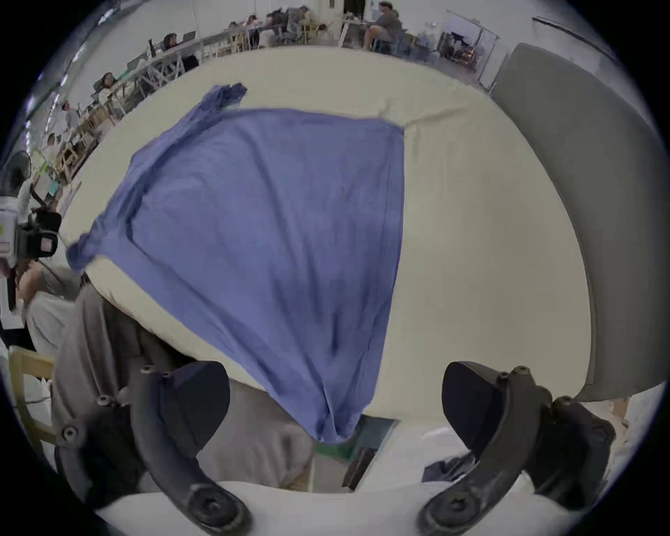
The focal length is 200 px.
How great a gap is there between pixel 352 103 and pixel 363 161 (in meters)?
0.21

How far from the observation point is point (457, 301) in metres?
0.20

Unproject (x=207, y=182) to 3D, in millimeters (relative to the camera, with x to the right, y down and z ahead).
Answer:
(-180, -122, 226)

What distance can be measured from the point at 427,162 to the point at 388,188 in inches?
4.22

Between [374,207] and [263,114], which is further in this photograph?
[263,114]

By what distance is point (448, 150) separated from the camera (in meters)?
0.29

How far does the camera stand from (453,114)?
376 millimetres

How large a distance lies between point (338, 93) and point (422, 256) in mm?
433

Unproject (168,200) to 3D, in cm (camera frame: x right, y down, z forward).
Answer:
(-24.5, -10.0, 21.2)

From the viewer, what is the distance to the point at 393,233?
223 mm

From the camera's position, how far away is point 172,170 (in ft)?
0.78

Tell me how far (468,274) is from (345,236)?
0.16 metres

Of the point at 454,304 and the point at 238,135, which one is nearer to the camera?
the point at 454,304

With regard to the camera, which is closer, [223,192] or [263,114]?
[223,192]

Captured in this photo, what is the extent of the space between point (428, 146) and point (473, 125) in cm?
29.3

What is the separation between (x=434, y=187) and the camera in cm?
24.8

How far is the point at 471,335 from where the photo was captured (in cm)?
19.9

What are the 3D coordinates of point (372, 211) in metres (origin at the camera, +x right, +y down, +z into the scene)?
(0.045, -0.067, 0.228)

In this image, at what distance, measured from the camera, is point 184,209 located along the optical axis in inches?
8.26

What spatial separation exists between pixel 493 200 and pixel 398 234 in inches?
8.43

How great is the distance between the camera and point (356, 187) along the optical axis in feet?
0.78
